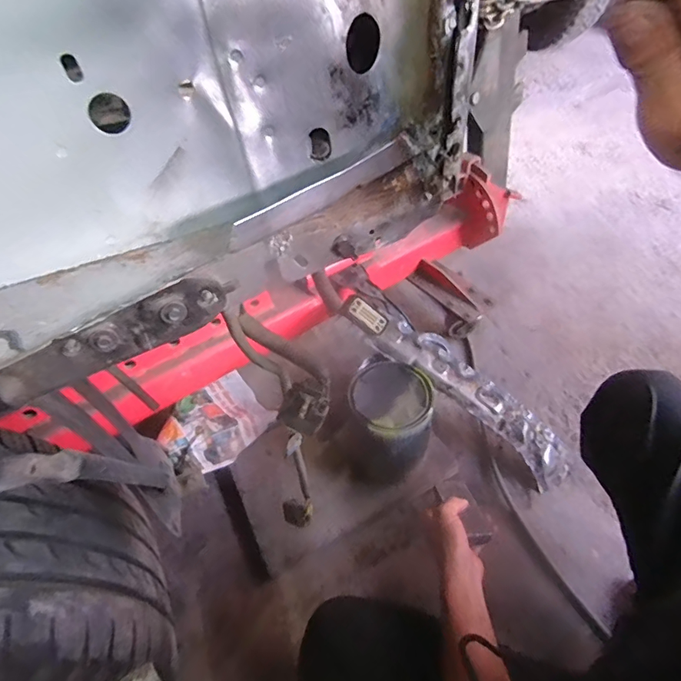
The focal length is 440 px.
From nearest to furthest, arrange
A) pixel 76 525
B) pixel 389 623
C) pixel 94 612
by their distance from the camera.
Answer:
1. pixel 94 612
2. pixel 76 525
3. pixel 389 623

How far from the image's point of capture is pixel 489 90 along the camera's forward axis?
1.06m

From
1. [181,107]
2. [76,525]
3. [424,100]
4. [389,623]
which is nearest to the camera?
[181,107]

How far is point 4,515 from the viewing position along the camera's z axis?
380 mm

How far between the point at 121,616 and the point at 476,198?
3.809 ft

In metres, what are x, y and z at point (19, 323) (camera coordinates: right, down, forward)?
(-0.170, -0.009, 0.233)

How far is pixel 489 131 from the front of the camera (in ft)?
3.66

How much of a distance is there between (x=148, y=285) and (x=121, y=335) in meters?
0.08

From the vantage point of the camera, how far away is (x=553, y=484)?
909 millimetres

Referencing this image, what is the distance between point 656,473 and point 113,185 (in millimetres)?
694

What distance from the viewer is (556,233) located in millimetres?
1471

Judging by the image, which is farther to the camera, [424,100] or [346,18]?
[424,100]

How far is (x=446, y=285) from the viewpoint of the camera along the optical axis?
1.24 meters

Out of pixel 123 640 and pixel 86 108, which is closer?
pixel 86 108

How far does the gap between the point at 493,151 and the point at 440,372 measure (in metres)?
0.62

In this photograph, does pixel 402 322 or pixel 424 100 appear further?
pixel 402 322

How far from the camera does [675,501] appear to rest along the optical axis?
0.56 meters

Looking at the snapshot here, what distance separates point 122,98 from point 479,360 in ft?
3.44

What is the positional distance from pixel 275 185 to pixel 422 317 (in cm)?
99.0

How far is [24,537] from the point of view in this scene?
38.1cm

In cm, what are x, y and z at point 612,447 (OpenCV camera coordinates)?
(38.3, 15.1, 62.2)

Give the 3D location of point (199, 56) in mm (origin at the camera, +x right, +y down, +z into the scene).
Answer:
(-75, -151, 234)

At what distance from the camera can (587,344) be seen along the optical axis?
1157 mm
